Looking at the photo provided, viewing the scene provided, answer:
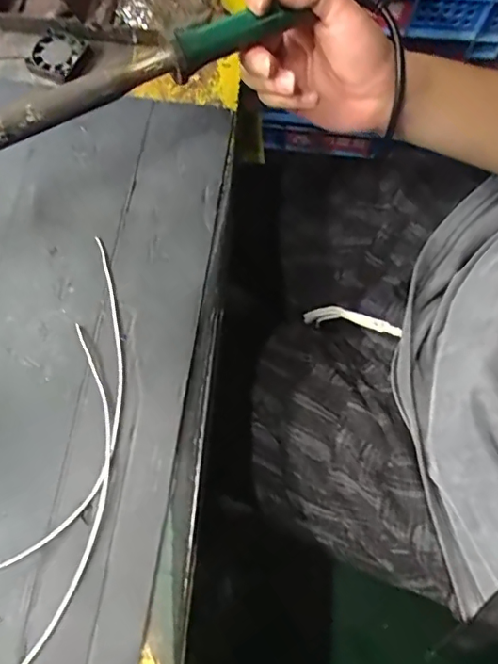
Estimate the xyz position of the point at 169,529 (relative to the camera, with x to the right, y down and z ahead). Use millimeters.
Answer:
(-47, 117, 330)

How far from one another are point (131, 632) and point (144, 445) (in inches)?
3.96

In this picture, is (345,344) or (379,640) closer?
(345,344)

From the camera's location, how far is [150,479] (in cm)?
33.6

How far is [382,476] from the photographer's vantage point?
0.410m

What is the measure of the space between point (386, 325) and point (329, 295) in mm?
92

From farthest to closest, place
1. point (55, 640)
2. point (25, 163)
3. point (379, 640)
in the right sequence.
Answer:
point (379, 640)
point (25, 163)
point (55, 640)

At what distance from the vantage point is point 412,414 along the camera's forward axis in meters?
0.403

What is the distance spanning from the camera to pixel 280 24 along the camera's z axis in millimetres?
345

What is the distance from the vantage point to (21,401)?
13.82 inches

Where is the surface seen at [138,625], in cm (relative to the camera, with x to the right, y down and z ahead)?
(-6.2, 16.5, 31.7)

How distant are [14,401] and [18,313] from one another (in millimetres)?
59

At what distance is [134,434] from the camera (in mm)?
342

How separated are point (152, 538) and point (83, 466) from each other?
0.060 metres

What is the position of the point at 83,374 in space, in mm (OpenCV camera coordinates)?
(-108, 27, 353)

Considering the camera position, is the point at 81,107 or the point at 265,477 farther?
the point at 265,477

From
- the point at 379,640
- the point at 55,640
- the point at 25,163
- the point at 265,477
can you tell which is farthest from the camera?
the point at 379,640

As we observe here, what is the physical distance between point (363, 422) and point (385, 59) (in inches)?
10.41

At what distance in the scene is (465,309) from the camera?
40.1 centimetres

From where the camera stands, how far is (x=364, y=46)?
340mm

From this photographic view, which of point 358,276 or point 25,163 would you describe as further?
point 358,276

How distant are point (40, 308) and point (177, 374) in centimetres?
10.6

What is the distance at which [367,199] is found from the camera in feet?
1.672
